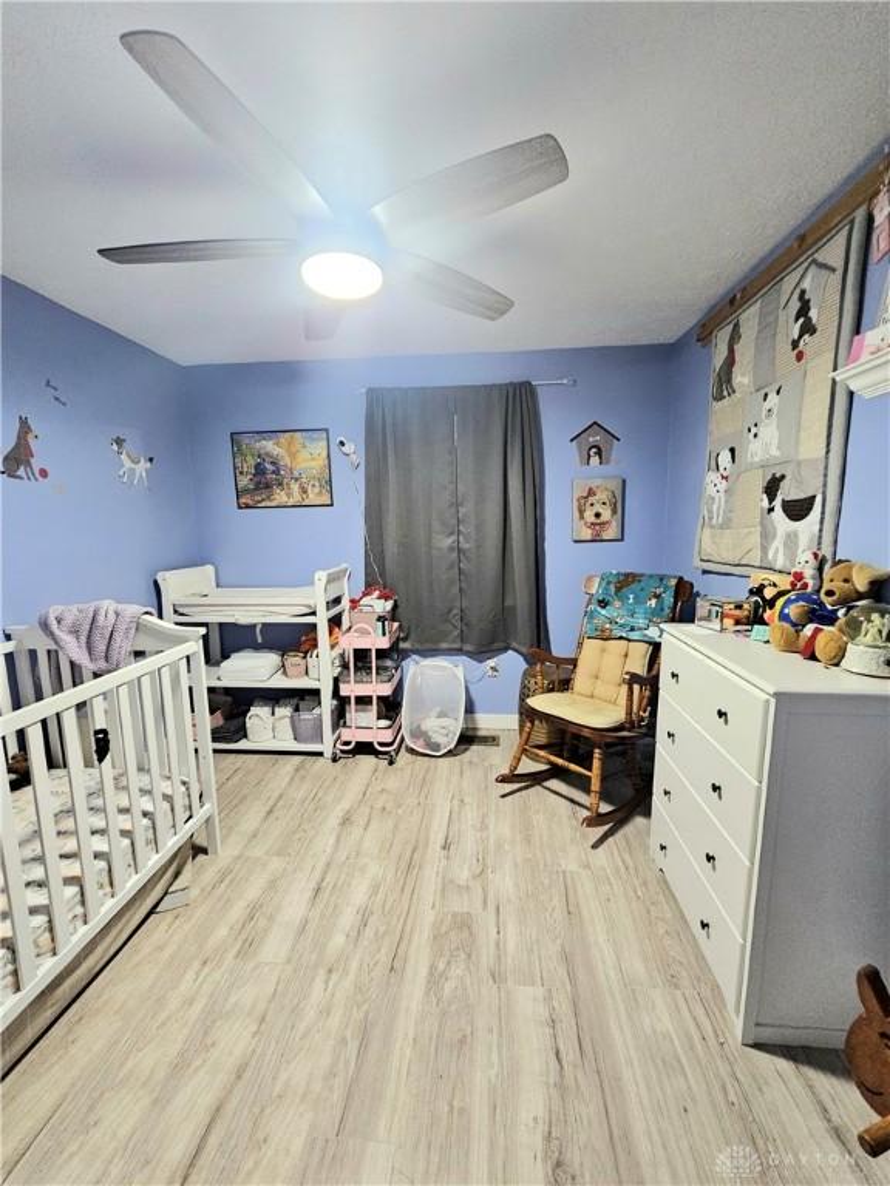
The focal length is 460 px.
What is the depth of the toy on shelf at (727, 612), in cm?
163.7
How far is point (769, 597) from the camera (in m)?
1.60
